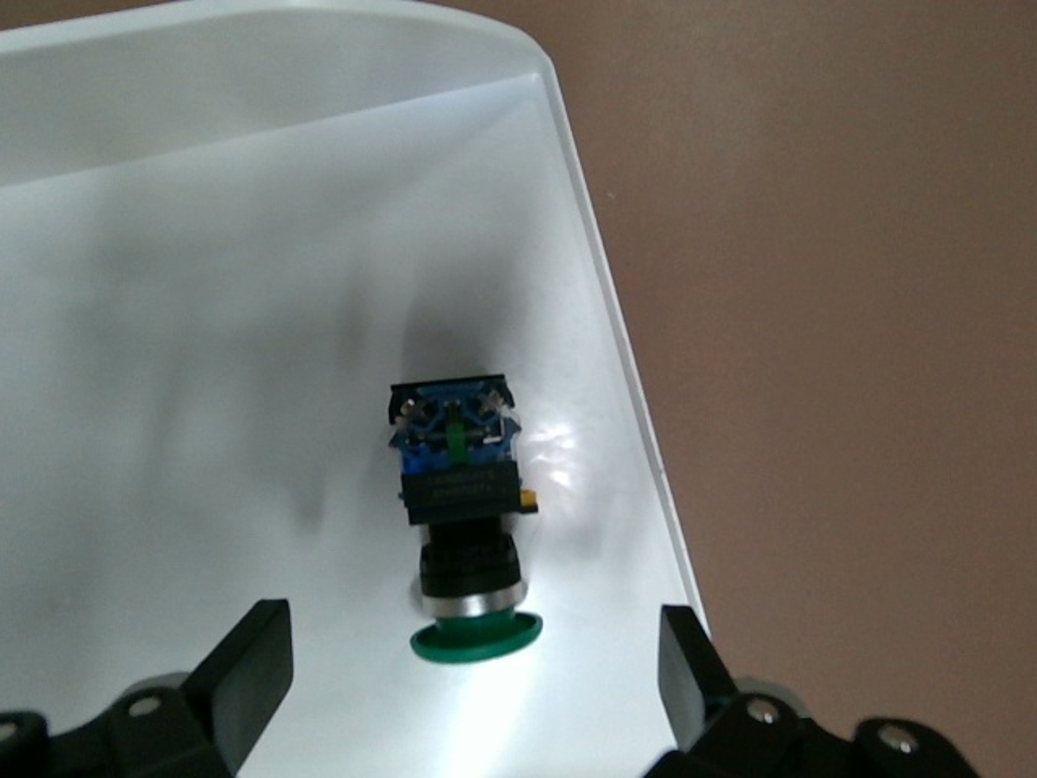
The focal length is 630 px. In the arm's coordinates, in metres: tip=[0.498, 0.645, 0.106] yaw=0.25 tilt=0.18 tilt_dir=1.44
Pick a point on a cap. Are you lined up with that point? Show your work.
Cap: at (477, 637)
Spot straight below the gripper: (480, 600)
Offset right in the image: about -0.001 m
Offset up in the image: about -0.012 m
Image right, in the arm's axes = (cos(yaw), sin(yaw)) = (cos(0.25), sin(0.25)) = (0.969, 0.247)
Image up, in the arm's axes = (-sin(yaw), cos(yaw)) = (-0.247, 0.969)
Move = offset right * image right + offset up * image up = -0.001 * (0.969, 0.247) + (-0.012) * (-0.247, 0.969) = (0.002, -0.012) m
Goal = tip + move = (0.498, 0.645) + (0.002, -0.012) = (0.500, 0.633) m
Distance to move = sqrt(0.002^2 + (-0.012)^2) = 0.012 m
Lined up (within 0.02 m)? 0.012 < 0.02, so yes
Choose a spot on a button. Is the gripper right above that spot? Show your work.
Button: at (460, 503)
Spot straight below the gripper: (480, 600)
Offset right in the image: about -0.005 m
Offset up in the image: about 0.027 m
Image right, in the arm's axes = (cos(yaw), sin(yaw)) = (cos(0.25), sin(0.25)) = (0.969, 0.247)
Image up, in the arm's axes = (-sin(yaw), cos(yaw)) = (-0.247, 0.969)
Move = offset right * image right + offset up * image up = -0.005 * (0.969, 0.247) + 0.027 * (-0.247, 0.969) = (-0.012, 0.025) m
Goal = tip + move = (0.498, 0.645) + (-0.012, 0.025) = (0.486, 0.670) m
Distance to move = sqrt((-0.012)^2 + 0.025^2) = 0.028 m
Lined up (within 0.02 m)? 0.028 >= 0.02, so no
